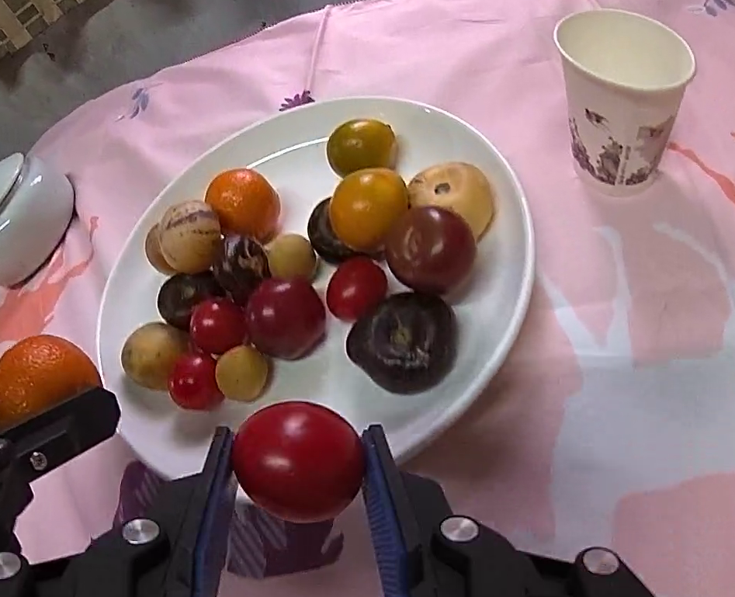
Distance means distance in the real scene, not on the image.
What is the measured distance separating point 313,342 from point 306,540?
0.314 ft

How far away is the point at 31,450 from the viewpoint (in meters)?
0.103

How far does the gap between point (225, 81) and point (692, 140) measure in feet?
1.284

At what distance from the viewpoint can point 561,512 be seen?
0.173 meters

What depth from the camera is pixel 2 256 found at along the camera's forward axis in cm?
34.3

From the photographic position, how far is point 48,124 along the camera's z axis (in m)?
1.010

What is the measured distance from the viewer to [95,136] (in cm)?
45.1

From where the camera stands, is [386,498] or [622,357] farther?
[622,357]

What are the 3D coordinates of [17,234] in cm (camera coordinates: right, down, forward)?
(-31.1, -6.3, 34.4)

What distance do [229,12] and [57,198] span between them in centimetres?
66.1

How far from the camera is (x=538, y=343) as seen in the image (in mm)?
213

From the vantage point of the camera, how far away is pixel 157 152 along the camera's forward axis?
1.248 feet

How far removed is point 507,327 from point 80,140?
51.8 centimetres

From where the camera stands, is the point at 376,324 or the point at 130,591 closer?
the point at 130,591

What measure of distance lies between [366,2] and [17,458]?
1.546 ft

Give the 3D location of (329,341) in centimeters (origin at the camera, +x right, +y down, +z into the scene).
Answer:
(-1.9, 2.2, 24.1)

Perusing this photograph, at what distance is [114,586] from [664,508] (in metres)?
0.196

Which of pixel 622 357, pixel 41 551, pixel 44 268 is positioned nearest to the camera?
pixel 622 357

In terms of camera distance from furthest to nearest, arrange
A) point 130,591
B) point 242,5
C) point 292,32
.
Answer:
point 242,5, point 292,32, point 130,591

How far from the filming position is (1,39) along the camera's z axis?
716 mm

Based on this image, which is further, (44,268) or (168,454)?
(44,268)

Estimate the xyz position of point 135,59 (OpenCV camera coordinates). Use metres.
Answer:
(-0.502, -0.551, 0.890)

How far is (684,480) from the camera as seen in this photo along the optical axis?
0.158 m
